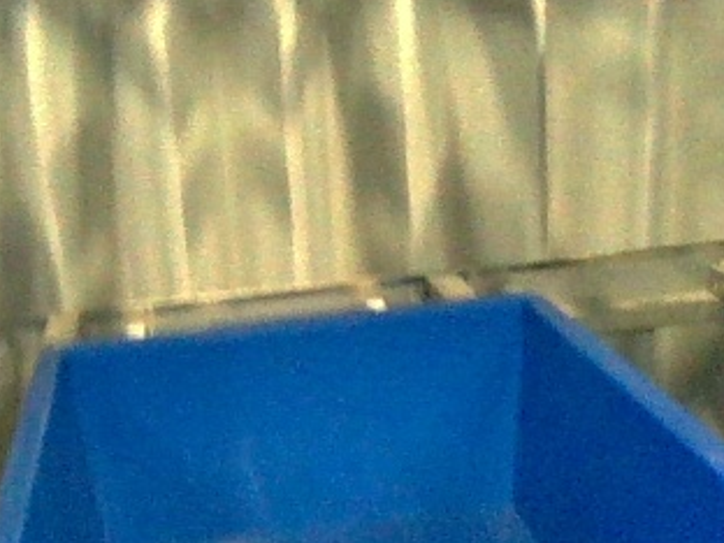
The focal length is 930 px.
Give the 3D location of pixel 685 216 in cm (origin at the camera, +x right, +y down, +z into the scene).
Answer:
(35.2, -5.7, 107.9)

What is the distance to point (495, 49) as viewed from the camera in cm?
101.6

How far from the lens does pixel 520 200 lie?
1044 millimetres

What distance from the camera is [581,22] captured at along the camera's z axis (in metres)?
1.028

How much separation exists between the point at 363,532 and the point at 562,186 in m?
0.482

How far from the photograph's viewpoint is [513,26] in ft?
3.335

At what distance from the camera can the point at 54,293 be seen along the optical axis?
969 millimetres

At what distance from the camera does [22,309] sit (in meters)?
0.965

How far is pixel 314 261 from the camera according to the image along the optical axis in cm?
101.3

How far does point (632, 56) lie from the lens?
104.3cm

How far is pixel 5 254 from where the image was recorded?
95.4cm

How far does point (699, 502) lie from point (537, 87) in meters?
0.633

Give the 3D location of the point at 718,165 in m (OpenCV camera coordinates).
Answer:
(0.383, -0.111, 1.076)

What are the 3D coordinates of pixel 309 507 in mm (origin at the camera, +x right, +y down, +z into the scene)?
(-42, 189, 729)
